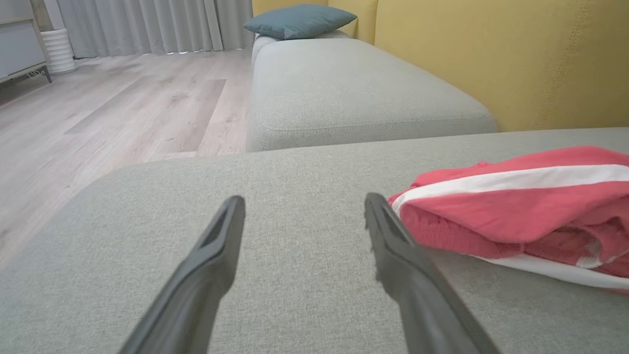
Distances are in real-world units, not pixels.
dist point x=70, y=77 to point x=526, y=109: 326.0 cm
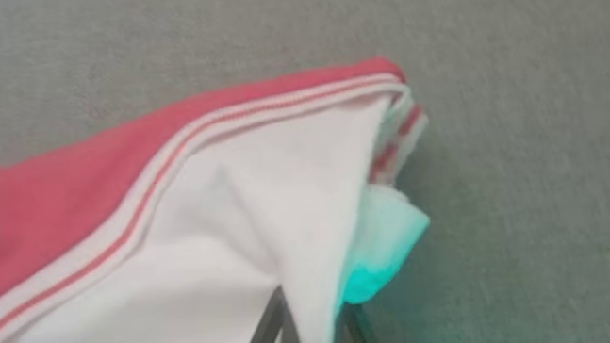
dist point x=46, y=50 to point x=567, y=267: 23.7 cm
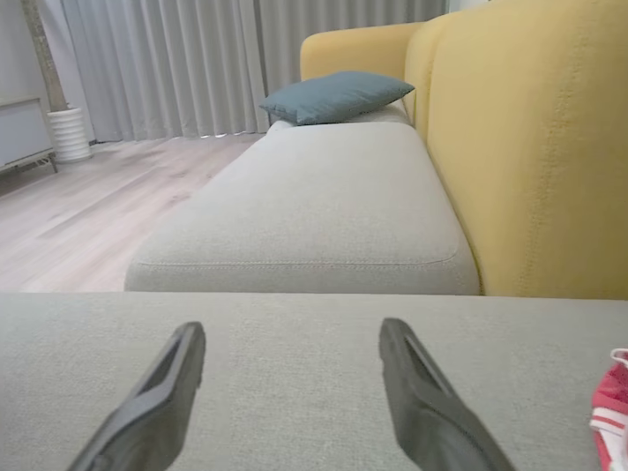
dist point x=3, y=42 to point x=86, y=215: 190.0 cm
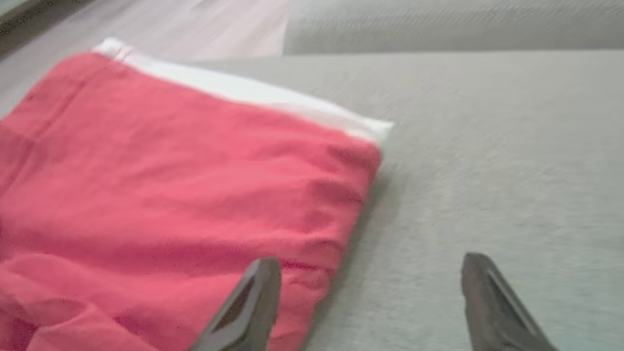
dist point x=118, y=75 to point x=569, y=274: 21.9 cm
